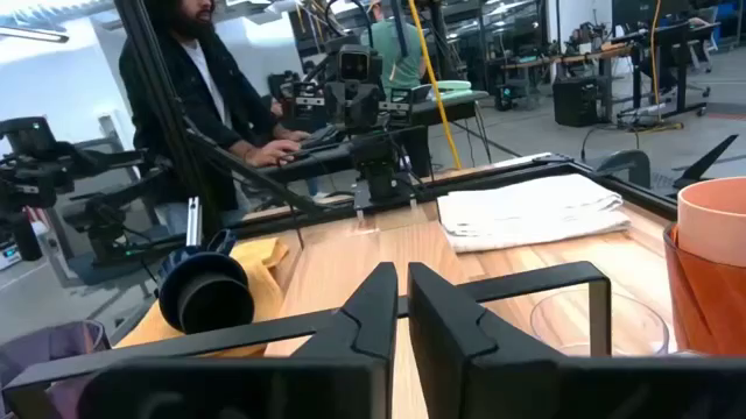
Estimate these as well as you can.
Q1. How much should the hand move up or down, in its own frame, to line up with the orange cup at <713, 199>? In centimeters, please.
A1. Move the gripper 2.1cm down.

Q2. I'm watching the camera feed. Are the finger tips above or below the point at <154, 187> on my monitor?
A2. The finger tips appear below the point at <154, 187> in the picture.

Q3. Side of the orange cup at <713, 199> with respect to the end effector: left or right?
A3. It's right for the orange cup at <713, 199>.

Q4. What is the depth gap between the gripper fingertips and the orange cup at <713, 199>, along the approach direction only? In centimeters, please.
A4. 13.3cm from the fingertips.

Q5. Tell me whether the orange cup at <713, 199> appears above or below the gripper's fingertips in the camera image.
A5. In the camera image, the orange cup at <713, 199> is above the gripper's fingertips.

